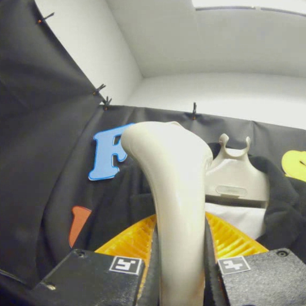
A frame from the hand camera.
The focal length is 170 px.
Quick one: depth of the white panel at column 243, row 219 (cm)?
18.0 centimetres
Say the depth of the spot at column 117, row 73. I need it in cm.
161.0 centimetres
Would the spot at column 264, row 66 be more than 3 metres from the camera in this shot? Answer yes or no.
no
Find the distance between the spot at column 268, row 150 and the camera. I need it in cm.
67.4 centimetres
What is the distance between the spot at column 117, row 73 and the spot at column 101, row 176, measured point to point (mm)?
1387 millimetres
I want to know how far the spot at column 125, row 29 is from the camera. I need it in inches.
53.3 inches
